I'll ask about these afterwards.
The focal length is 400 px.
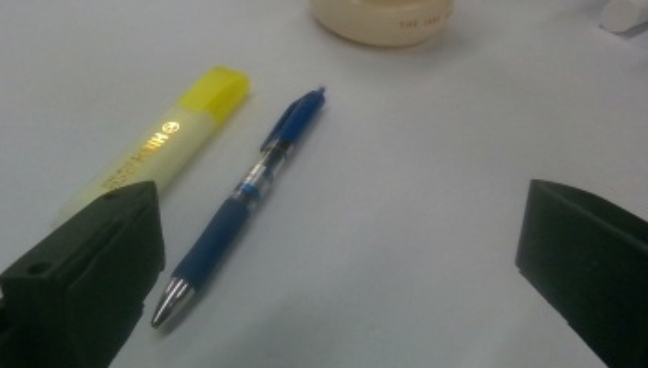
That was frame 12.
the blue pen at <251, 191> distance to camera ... 17 cm.
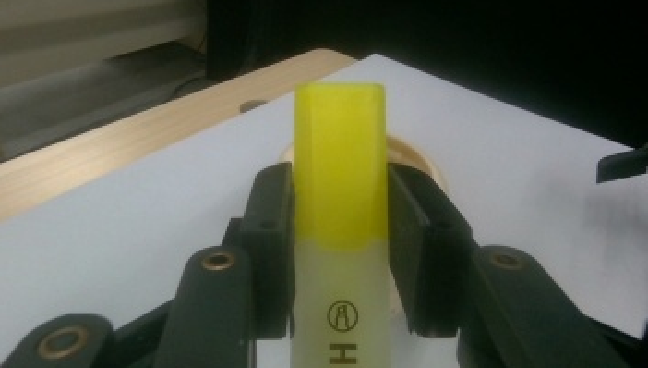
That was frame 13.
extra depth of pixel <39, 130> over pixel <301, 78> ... 85 cm.
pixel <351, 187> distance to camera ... 9 cm.
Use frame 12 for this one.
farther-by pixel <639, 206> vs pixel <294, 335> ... 6 cm.
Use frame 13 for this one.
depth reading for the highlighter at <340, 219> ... 9 cm.
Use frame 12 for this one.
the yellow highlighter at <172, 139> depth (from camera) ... 18 cm.
